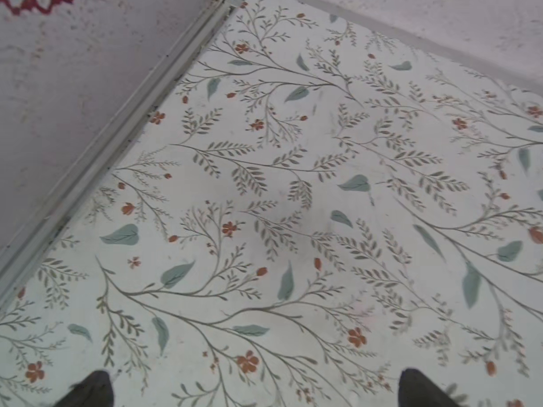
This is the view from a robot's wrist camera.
Compute the depth of the point at 208,235 in camera coordinates. A rough figure will do.
0.27 metres
Determine the distance from the point at 6,227 to the point at 434,120. A rough figure will do.
0.47 metres
For this image, determine the depth of the point at 6,227. A rough figure will do.
0.30 metres
Estimate, in the real 3D scene, the distance from the point at 424,202 to the point at 208,235. A rough figure will do.
0.21 metres
How much distance lies between the point at 301,48 and the point at 314,107, point to point? A rough figure will do.
0.09 metres
What depth does the camera see the point at 434,120 at? A rough figure will do.
0.34 metres
From where this photo was taken, how far away is the point at 314,107? A rough figure will do.
0.34 metres
Find the distance between the point at 494,148 and the camera. A rough figure will do.
0.33 metres
